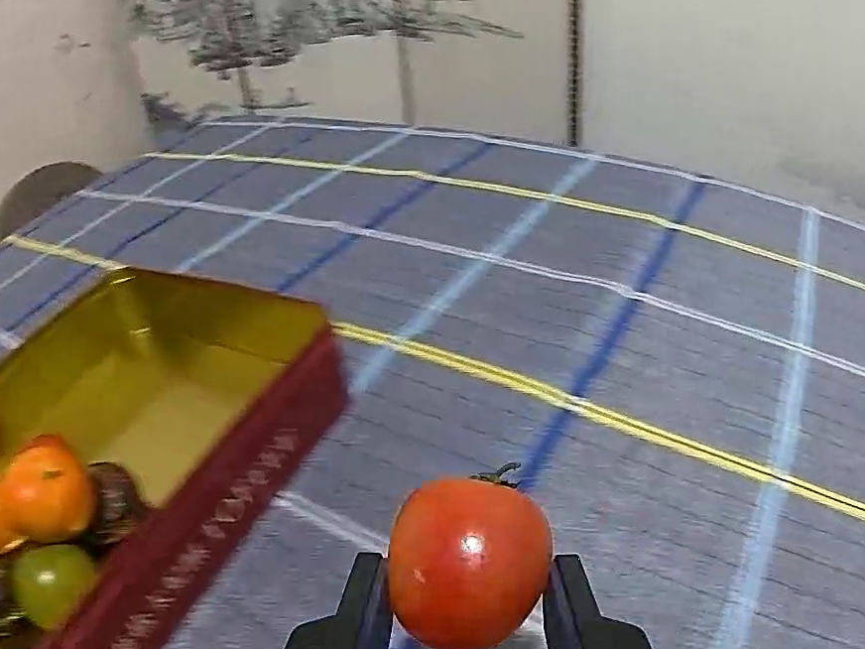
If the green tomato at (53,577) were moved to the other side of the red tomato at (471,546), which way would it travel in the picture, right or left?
right
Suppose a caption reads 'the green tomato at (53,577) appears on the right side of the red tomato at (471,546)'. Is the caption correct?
no
